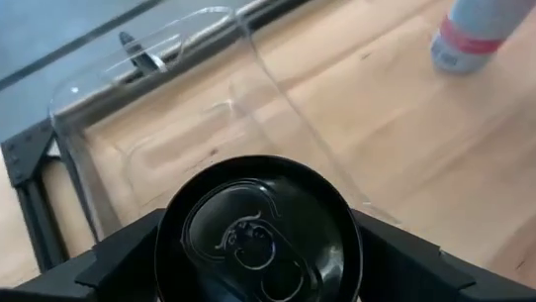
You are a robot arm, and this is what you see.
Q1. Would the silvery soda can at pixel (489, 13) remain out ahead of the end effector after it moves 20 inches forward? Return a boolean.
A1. false

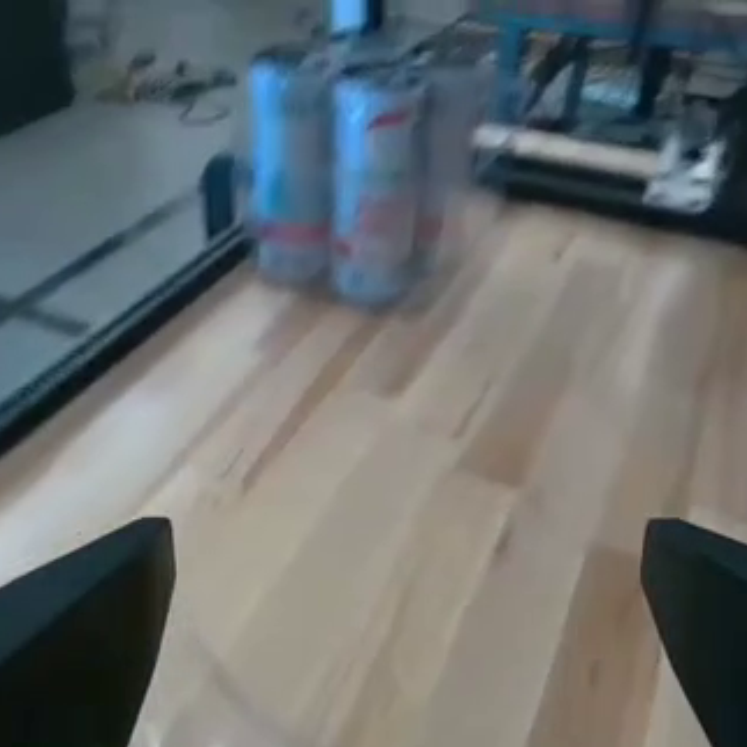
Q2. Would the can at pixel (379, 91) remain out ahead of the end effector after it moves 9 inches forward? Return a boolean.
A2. true

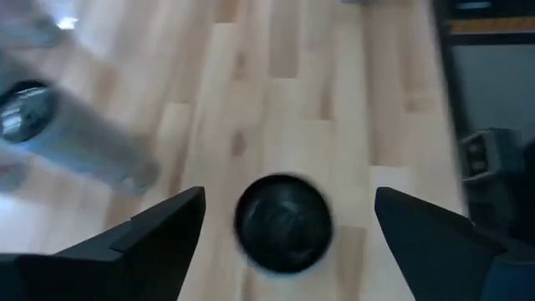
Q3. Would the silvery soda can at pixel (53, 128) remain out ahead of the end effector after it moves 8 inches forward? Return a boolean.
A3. false

